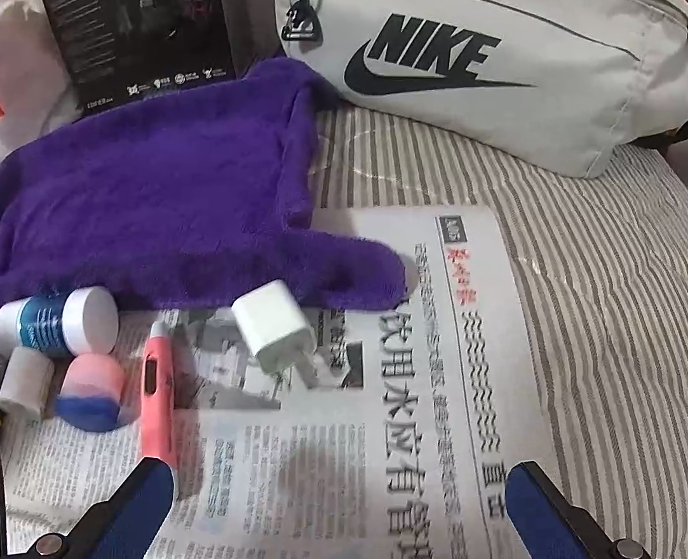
Input: i need the depth for point <663, 431>
Options: 5.5 in | 10.2 in
Output: 5.5 in
Input: i need the depth for point <394, 300>
Options: 2.1 in | 1.1 in | 3.9 in | 7.2 in
Output: 7.2 in
Input: For this image, determine the depth of point <520, 95>.
Options: 9.4 in | 19.8 in
Output: 9.4 in
